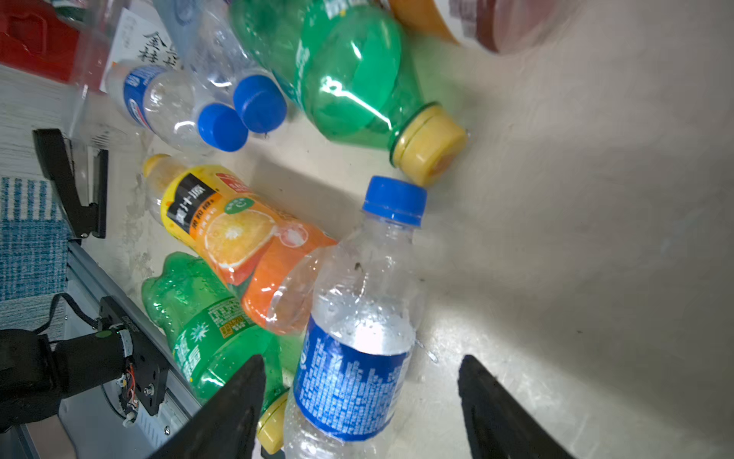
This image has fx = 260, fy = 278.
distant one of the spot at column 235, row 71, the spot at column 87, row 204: The spot at column 87, row 204
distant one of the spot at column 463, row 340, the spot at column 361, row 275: The spot at column 463, row 340
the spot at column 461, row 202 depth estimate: 14 cm
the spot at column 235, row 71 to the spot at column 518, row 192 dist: 19 cm
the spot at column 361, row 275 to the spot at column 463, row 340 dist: 7 cm
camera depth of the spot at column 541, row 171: 12 cm
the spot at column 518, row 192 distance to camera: 13 cm
